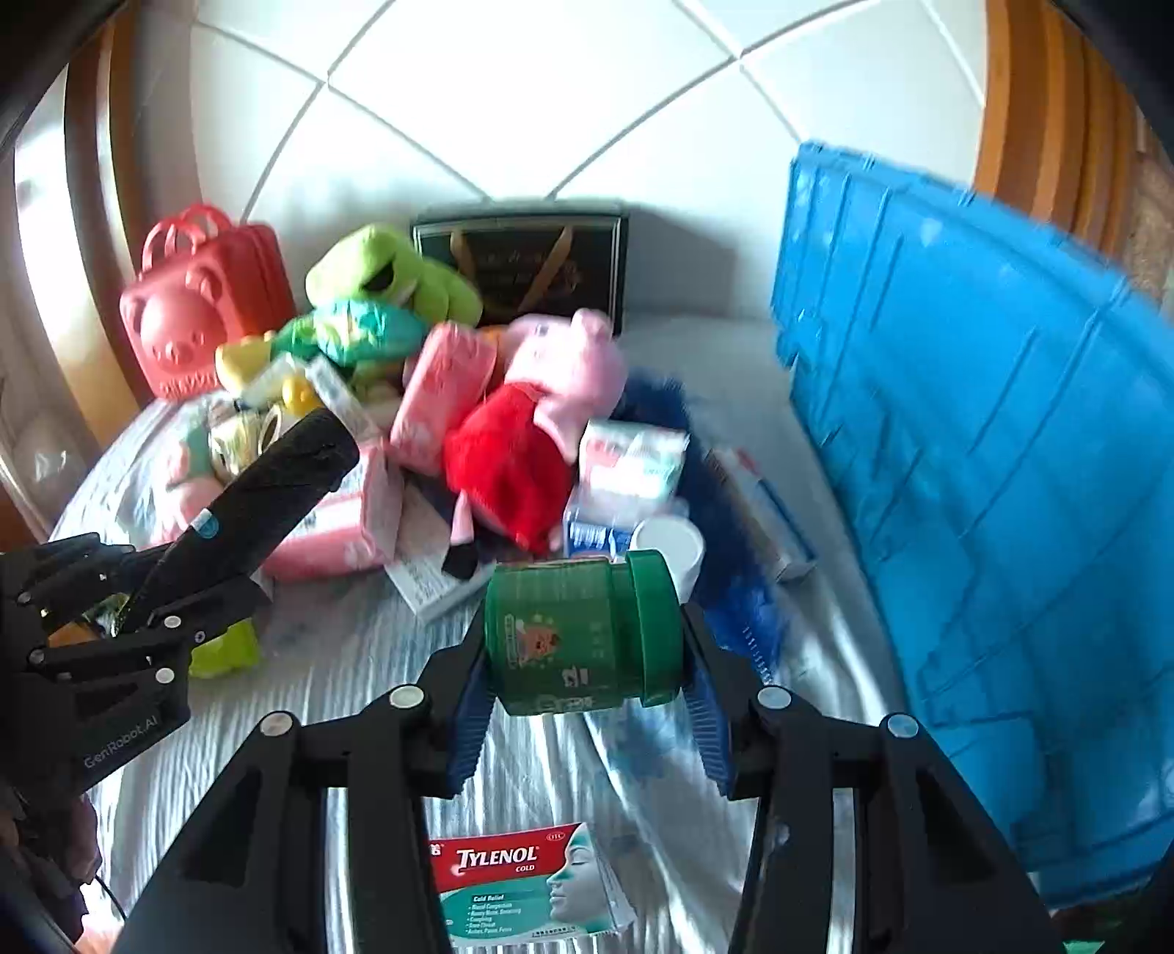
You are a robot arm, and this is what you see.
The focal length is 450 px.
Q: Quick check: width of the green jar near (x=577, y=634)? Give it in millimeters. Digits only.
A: 43
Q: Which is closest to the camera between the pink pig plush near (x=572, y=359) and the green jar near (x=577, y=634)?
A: green jar
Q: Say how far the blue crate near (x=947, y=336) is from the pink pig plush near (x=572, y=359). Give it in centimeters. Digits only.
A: 25.6
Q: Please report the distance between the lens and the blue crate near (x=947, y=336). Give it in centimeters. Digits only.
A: 16.8
